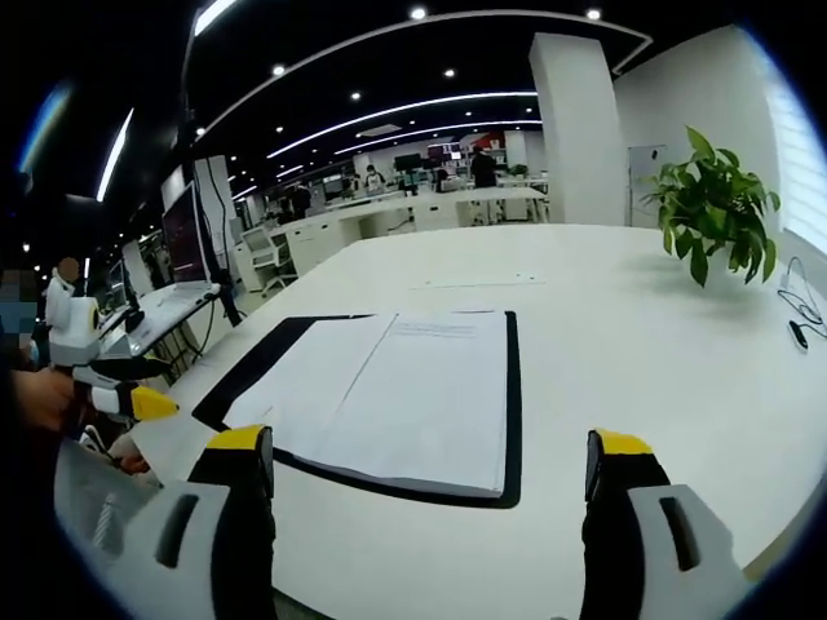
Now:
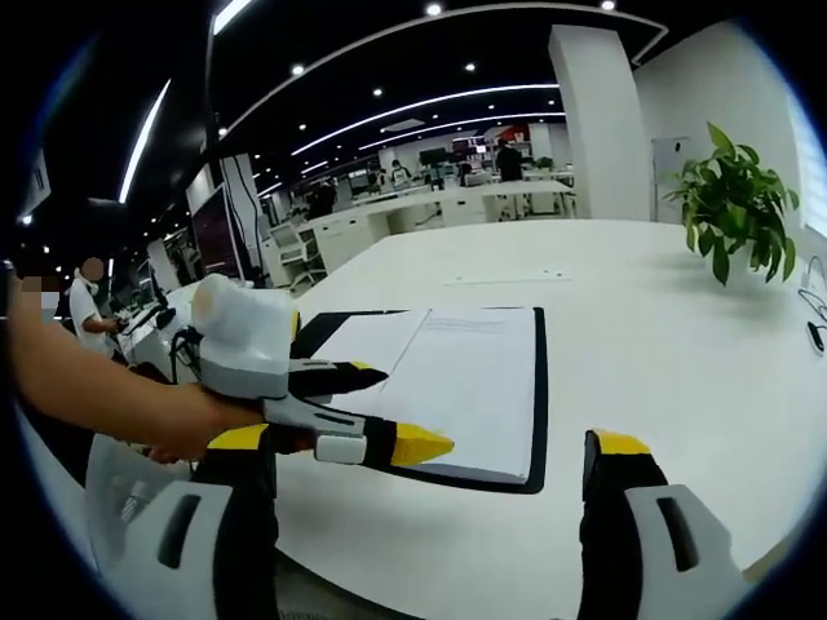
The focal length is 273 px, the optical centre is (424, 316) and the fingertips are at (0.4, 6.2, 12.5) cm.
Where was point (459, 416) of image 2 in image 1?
[429, 425]
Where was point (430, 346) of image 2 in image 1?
[397, 352]
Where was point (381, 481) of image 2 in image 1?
[348, 496]
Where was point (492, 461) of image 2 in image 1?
[465, 475]
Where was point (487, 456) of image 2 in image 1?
[459, 470]
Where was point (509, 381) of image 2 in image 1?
[480, 388]
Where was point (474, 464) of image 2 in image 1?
[445, 478]
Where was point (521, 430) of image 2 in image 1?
[493, 441]
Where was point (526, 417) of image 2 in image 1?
[498, 427]
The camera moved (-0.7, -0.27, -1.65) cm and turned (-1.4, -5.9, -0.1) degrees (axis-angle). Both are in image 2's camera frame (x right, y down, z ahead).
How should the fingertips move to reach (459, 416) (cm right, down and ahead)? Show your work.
Same point in image 1: (429, 425)
Lens distortion: small
Without the rotation = (429, 425) rotated by (1.4, 5.9, 0.1) degrees = (457, 418)
Shift in x = 457 - 459 = -2 px, too small to triangulate
Depth by eye ≈ 27.2 cm
Right of the camera ≈ 3.7 cm
Down from the camera ≈ 10.5 cm
Offset = (right, down, depth) - fingertips = (3.7, 10.5, 27.2) - (0.4, 6.2, 12.5) = (3.3, 4.3, 14.7) cm
Is that point where the fingertips would close? no
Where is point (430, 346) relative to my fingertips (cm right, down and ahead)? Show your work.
Same point in image 1: (397, 352)
Lens distortion: small
Without the rotation = (397, 352) rotated by (1.4, 5.9, 0.1) degrees = (425, 345)
Shift in x = 425 - 430 = -5 px, too small to triangulate
Depth by eye ≈ 39.3 cm
Right of the camera = (x - centre x) · depth / focal length = (430 - 424) · 39.3 / 273 = 0.9 cm
Down from the camera = (y - centre y) · depth / focal length = (346 - 316) · 39.3 / 273 = 4.3 cm
Offset = (right, down, depth) - fingertips = (0.9, 4.3, 39.3) - (0.4, 6.2, 12.5) = (0.5, -1.9, 26.8) cm
Is that point where the fingertips would close? no
